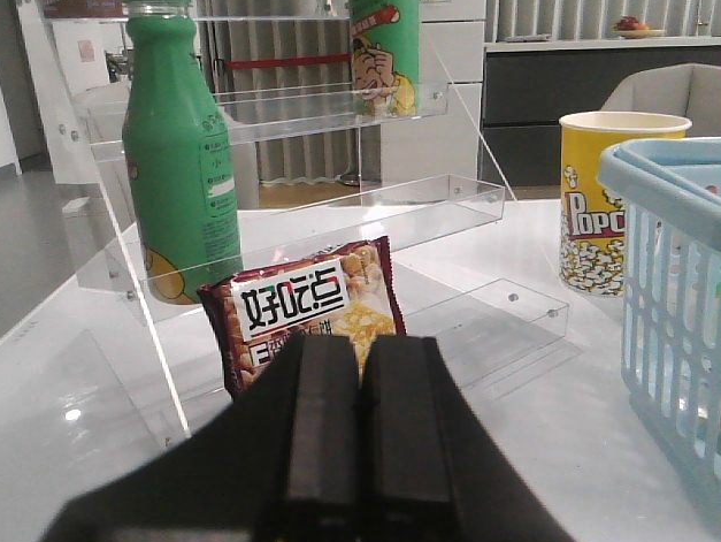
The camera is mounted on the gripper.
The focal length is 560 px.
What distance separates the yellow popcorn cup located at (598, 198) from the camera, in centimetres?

56 centimeters

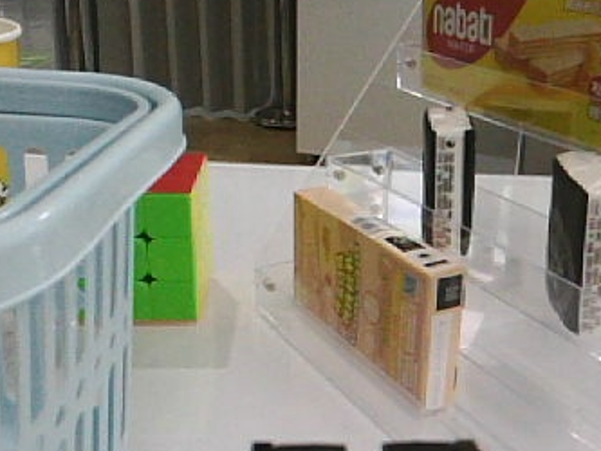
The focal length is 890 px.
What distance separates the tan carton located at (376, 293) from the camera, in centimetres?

50 centimeters

